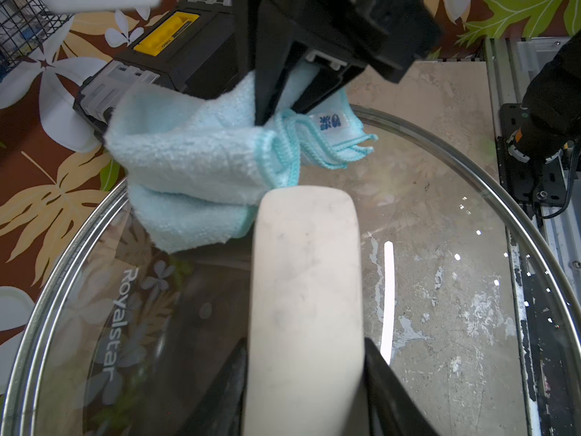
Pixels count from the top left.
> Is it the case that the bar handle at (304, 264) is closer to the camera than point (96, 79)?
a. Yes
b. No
a
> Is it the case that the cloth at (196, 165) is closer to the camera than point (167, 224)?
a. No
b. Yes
b
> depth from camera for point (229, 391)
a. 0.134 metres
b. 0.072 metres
b
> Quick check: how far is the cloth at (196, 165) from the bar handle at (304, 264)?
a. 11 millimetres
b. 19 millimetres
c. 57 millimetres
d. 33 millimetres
c
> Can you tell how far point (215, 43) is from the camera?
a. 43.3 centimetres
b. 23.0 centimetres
a
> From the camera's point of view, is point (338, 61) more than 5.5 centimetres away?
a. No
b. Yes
b
